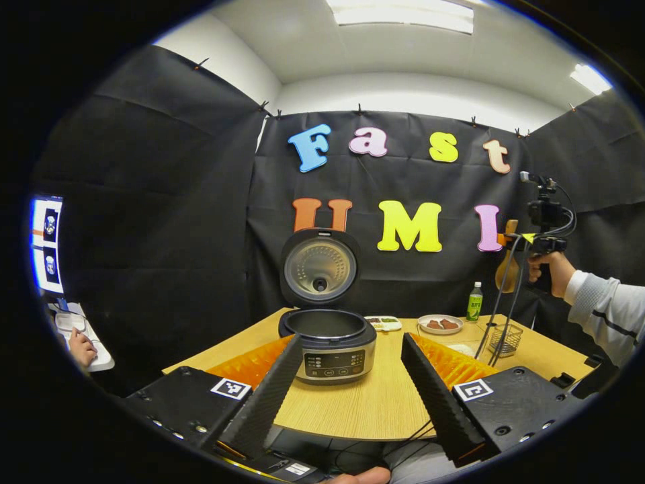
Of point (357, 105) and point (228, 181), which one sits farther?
point (357, 105)

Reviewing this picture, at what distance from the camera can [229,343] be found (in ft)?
1.78

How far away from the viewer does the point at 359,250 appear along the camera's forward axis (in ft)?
1.74

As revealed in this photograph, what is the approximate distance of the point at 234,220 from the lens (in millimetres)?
1065

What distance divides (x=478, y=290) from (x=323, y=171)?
102.2 cm

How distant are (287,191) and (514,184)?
1.30 metres

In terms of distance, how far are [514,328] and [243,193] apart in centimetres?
152.8

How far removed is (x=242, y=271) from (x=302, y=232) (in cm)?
73.6

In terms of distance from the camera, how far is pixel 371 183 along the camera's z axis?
3.466ft

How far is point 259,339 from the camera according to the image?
23.72 inches

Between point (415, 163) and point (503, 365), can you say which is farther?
point (415, 163)

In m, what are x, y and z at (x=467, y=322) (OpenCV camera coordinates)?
(0.610, 0.403, 0.711)

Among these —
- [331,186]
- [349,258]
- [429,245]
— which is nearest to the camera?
[349,258]

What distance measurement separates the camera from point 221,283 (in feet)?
3.22

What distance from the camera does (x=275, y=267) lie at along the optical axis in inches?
43.30

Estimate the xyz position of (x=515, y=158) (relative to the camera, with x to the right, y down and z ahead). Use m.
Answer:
(1.132, -0.600, 0.799)

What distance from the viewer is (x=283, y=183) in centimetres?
115.6

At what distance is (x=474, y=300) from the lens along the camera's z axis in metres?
0.70

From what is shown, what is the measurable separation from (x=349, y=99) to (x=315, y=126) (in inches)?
17.26

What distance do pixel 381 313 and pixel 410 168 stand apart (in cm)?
86.1

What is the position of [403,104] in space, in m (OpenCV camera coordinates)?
(0.503, -1.088, 1.112)

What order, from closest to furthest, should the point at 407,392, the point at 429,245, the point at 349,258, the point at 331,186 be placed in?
the point at 407,392 < the point at 349,258 < the point at 429,245 < the point at 331,186

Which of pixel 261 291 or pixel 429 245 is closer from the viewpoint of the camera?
pixel 429 245
